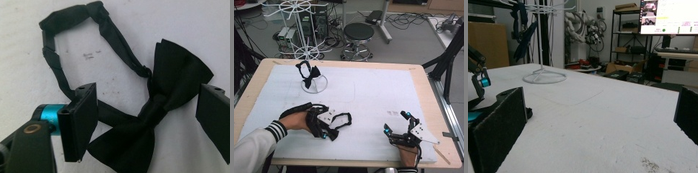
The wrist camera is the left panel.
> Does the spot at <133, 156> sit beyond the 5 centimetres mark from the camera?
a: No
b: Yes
b
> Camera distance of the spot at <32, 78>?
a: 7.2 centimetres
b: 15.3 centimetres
b
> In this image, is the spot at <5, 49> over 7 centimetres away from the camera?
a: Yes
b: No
a
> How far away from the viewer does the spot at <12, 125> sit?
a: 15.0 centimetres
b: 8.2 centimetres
a
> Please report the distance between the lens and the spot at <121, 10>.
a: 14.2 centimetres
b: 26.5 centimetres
a
